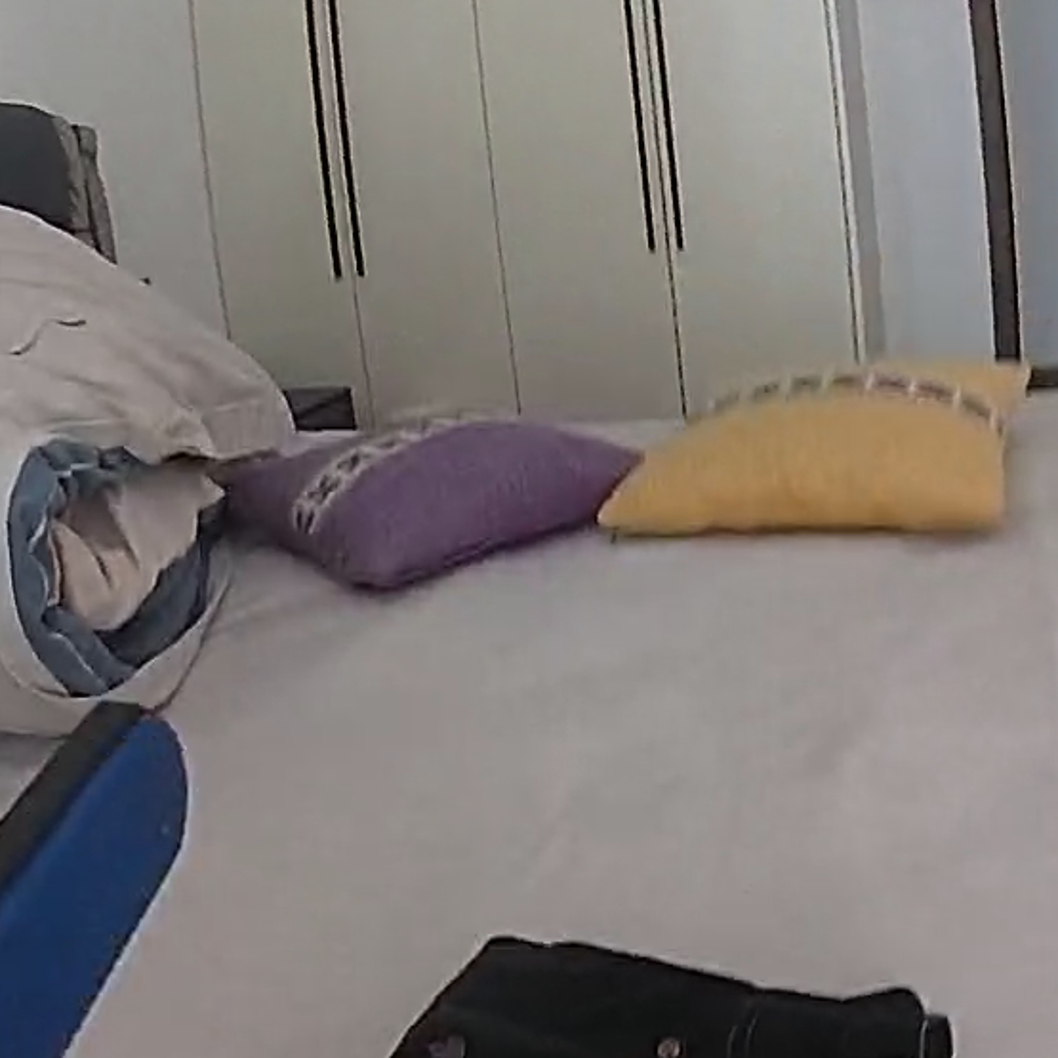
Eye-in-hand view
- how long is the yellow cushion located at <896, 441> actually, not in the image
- around 1.3 ft
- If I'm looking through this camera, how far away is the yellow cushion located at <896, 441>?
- Its depth is about 4.1 ft.
